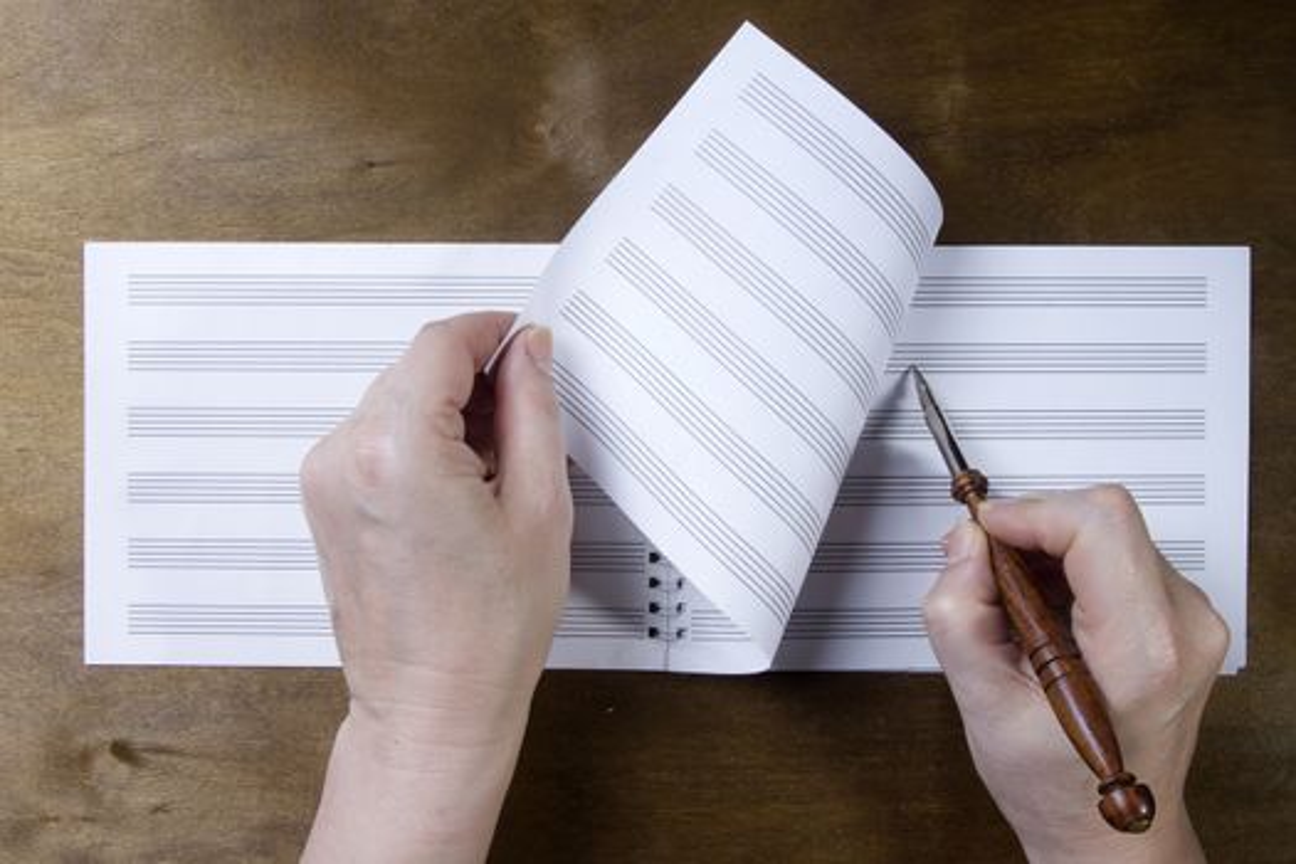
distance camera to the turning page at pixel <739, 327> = 55.6 centimetres.
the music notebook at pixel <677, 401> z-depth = 55.0 centimetres.
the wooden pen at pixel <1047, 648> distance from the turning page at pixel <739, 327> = 15.2 centimetres.
